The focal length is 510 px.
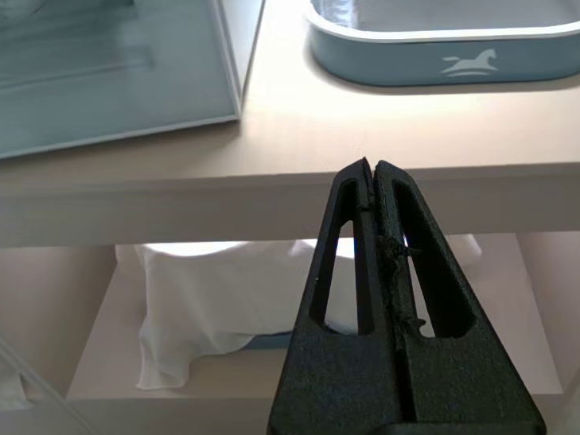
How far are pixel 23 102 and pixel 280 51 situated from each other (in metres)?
0.28

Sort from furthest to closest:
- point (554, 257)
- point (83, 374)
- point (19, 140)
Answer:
point (83, 374) > point (554, 257) > point (19, 140)

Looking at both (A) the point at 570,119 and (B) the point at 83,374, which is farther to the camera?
(B) the point at 83,374

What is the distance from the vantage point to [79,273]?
3.172 ft

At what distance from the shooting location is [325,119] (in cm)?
53.4

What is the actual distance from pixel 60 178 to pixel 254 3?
31.9 centimetres

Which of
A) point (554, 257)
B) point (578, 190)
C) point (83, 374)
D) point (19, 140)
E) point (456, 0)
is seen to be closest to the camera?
point (578, 190)

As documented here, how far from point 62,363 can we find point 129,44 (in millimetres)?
649

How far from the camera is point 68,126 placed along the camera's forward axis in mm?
543

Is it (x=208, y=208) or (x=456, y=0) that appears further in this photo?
(x=456, y=0)

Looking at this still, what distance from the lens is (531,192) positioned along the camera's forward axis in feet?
1.57

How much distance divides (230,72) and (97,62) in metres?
0.12

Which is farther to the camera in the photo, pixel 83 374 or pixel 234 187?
pixel 83 374

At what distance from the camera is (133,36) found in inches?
18.44

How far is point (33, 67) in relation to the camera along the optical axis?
49.9 centimetres

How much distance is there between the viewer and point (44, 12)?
461 mm

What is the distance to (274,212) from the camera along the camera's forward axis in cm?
52.1

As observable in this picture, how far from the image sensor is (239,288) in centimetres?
81.2

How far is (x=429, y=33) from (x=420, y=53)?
0.02 metres

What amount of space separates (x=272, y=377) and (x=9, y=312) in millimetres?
417

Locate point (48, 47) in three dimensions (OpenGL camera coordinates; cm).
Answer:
(-21.9, 15.6, -48.4)

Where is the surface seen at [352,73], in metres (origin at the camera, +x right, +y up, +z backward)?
(0.070, 0.161, -0.568)

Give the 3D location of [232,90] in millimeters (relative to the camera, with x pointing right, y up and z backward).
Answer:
(-55, 125, -508)
